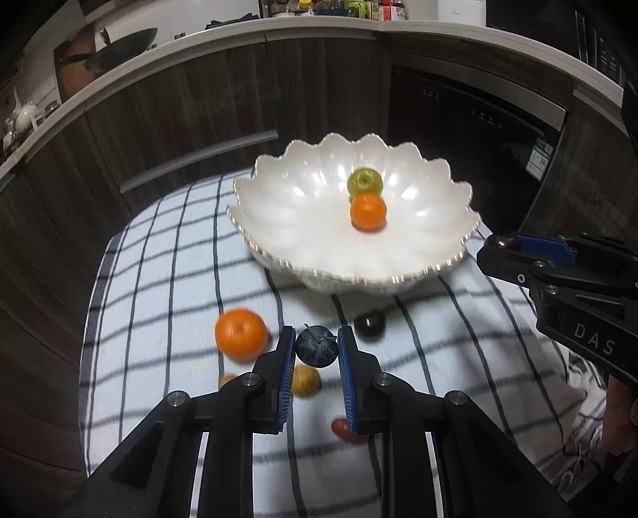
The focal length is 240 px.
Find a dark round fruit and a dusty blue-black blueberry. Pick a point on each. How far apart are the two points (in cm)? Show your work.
Dark round fruit: pixel (369, 325), depth ≈ 20.2 cm
Dusty blue-black blueberry: pixel (316, 346), depth ≈ 11.3 cm
Offset across the image ≈ 4.7 cm
Depth offset = 20.2 - 11.3 = 8.9 cm
Distance = √(offset across the image² + depth offset²) = √(4.7² + 8.9²) = 10.1 cm
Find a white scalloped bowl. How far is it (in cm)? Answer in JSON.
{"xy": [278, 222], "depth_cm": 30.3}
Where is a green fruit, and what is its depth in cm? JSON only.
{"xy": [364, 181], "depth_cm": 29.2}
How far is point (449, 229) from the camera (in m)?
0.249
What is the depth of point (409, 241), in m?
0.273
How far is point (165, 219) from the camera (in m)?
0.344
